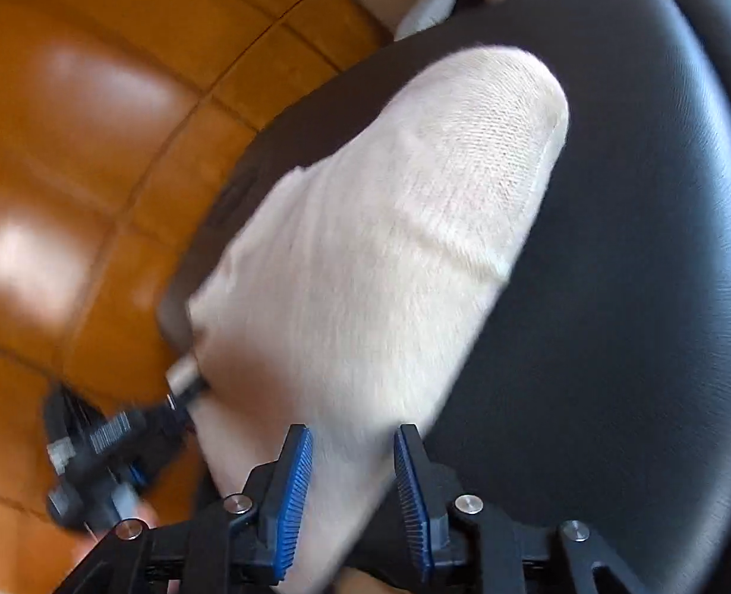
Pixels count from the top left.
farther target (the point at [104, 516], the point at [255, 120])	point at [255, 120]
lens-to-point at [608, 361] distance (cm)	11
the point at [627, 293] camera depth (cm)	12
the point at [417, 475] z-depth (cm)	8
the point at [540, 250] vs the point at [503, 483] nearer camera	point at [503, 483]
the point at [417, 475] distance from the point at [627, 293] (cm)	11
